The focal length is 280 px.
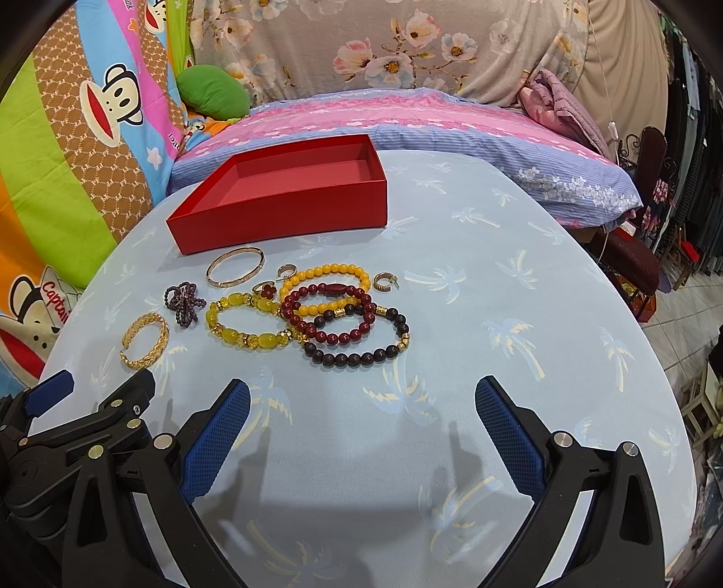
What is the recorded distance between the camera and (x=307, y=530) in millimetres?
104

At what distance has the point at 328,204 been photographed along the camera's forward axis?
25.3cm

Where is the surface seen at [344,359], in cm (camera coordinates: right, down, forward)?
(-1.1, 3.4, 17.1)

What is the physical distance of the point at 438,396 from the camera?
15.4cm

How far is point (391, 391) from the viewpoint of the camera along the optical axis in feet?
0.522

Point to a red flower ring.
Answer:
(267, 288)

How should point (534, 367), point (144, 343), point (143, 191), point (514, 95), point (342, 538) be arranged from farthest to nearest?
point (514, 95), point (143, 191), point (144, 343), point (534, 367), point (342, 538)

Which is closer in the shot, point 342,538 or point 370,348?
point 342,538

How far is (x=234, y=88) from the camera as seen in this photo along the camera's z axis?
76.7cm

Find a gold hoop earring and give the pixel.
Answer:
(384, 282)

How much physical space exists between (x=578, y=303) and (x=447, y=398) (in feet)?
0.509

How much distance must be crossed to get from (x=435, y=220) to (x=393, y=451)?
0.233m

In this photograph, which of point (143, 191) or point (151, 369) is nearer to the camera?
point (151, 369)

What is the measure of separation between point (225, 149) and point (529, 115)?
4.060ft

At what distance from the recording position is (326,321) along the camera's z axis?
20.0 centimetres

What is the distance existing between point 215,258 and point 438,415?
25.7cm

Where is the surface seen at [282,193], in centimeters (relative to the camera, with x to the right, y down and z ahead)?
(-7.5, -10.3, 24.0)

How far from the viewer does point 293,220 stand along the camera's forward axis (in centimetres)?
26.1

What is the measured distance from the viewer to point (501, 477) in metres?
0.115
